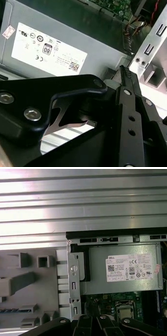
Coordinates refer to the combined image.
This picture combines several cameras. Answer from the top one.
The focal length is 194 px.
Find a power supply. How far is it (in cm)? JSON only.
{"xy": [29, 16], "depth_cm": 19.4}
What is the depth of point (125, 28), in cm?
28.1
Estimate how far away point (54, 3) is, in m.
0.243
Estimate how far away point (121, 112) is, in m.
0.097
